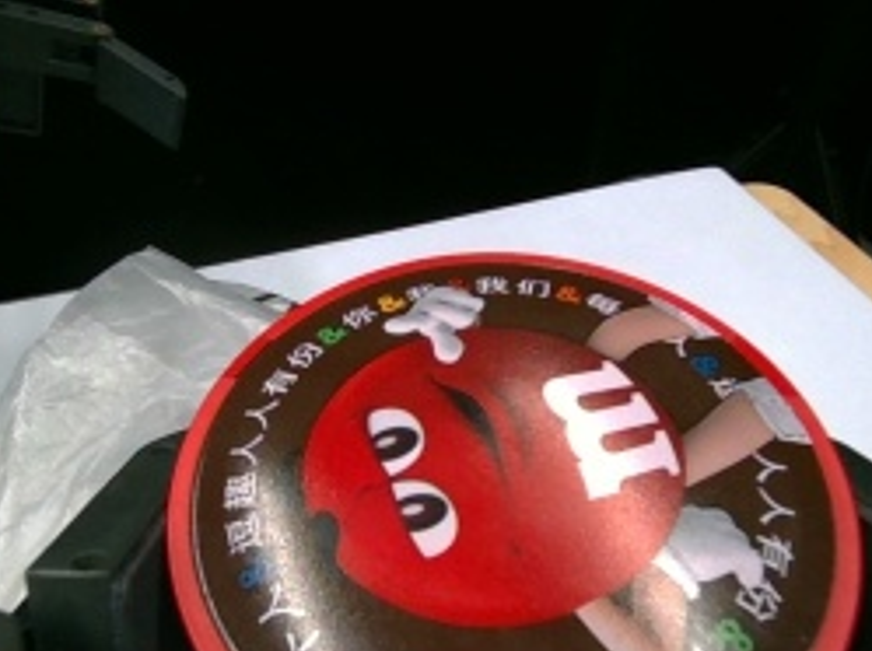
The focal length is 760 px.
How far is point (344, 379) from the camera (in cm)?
7.0
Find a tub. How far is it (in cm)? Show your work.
Location: (516, 523)
Edges: (173, 544), (856, 544)
Apparent span = 856 − 173 = 683 px
Physical span ≈ 5.4 cm
Distance from the camera = focal length × physical span ÷ apparent span = 760 × 5.4 ÷ 683 = 6.0 cm
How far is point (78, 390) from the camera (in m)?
0.244
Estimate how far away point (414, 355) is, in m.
0.071
